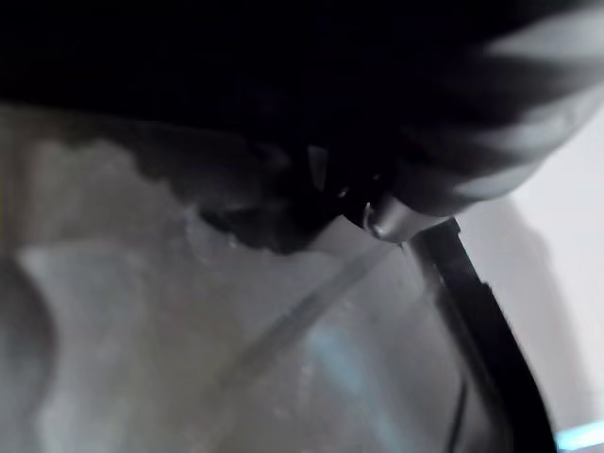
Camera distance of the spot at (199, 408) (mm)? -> I'd estimate 72 millimetres.
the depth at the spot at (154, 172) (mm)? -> Close to 85 millimetres.
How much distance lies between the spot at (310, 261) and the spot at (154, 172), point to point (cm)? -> approx 6.2 centimetres
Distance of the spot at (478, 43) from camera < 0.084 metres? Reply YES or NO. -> YES
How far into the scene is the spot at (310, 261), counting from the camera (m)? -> The camera is 0.112 metres from the spot at (310, 261).
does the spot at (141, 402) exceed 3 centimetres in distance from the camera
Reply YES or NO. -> YES
